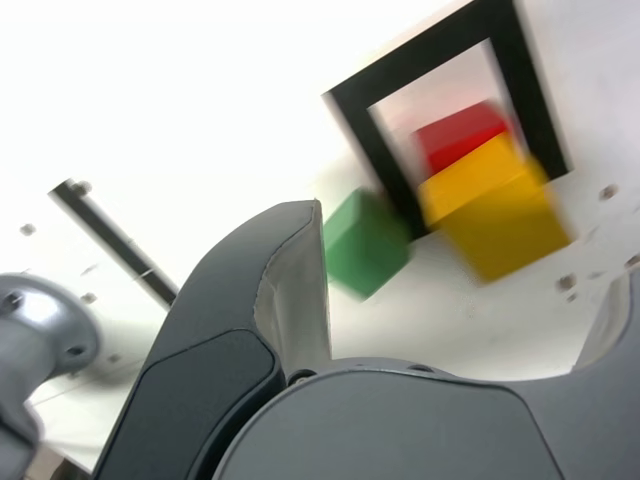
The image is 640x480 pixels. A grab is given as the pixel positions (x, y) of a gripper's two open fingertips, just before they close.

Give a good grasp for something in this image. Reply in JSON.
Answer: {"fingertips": [[419, 228], [552, 156]]}

